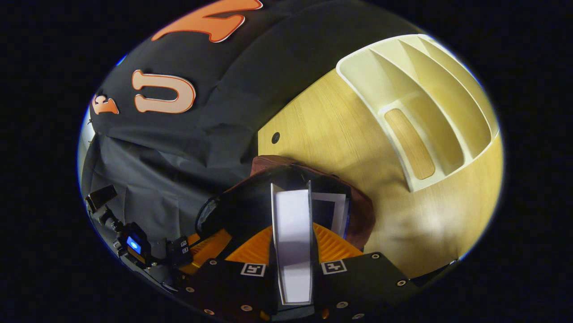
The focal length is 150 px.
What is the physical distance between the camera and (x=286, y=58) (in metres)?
0.326

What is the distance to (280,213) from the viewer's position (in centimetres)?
11.8

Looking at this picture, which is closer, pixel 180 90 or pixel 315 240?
pixel 315 240

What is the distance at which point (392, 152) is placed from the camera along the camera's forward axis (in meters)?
0.246

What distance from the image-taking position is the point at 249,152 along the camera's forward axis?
0.664 metres

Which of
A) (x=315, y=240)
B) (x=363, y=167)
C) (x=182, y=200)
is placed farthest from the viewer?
(x=182, y=200)

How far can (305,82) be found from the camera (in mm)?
450

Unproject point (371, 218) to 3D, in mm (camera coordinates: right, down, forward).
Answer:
(170, 122, 237)

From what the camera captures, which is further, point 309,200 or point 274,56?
point 274,56

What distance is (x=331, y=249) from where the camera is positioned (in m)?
0.084

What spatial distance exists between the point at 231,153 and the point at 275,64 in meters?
0.462

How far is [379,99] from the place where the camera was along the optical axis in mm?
230

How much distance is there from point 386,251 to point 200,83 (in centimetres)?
73.2

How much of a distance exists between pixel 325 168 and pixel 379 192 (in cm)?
16.3

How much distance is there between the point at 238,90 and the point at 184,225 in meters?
0.991

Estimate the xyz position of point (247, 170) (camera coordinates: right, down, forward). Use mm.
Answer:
(-211, 34, 743)

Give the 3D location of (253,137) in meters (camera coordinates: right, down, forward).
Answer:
(-0.182, -0.168, 0.735)

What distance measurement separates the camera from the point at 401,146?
0.724 ft

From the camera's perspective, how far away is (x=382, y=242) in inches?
8.25

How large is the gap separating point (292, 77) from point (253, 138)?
0.422 meters

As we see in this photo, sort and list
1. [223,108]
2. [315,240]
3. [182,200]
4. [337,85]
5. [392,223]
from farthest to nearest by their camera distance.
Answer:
1. [182,200]
2. [223,108]
3. [337,85]
4. [392,223]
5. [315,240]

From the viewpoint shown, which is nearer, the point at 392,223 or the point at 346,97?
the point at 392,223

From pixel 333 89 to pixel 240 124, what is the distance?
1.452ft
